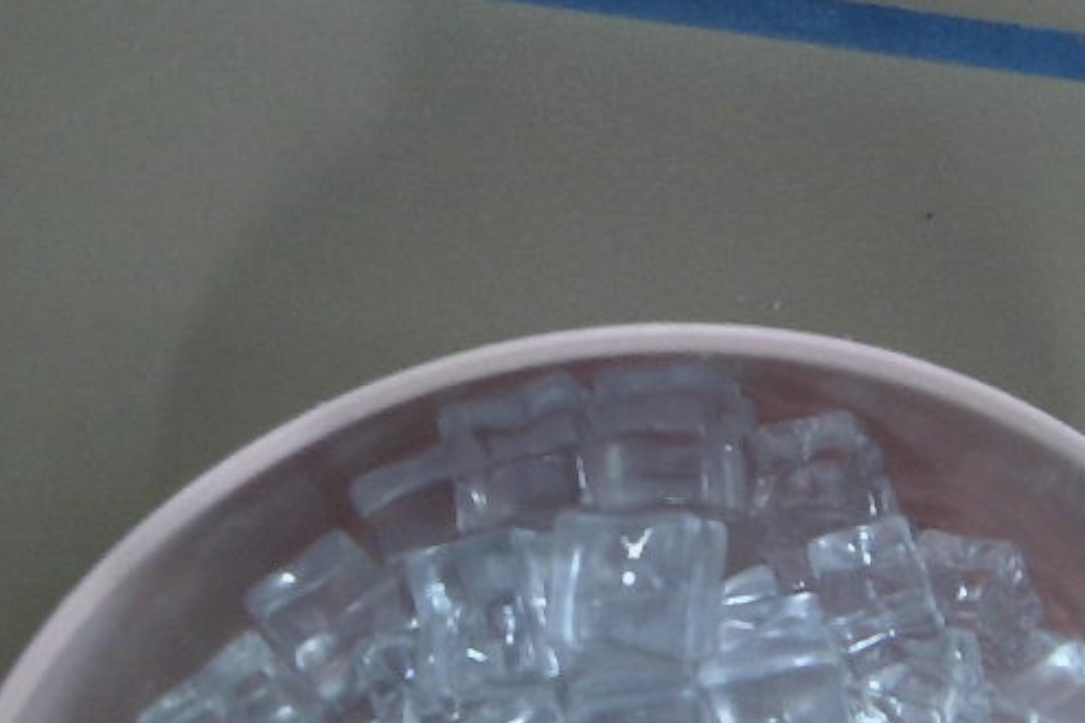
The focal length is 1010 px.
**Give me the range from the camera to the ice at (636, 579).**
6.5 inches, roughly.

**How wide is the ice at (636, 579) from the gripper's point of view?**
1.1 inches wide.

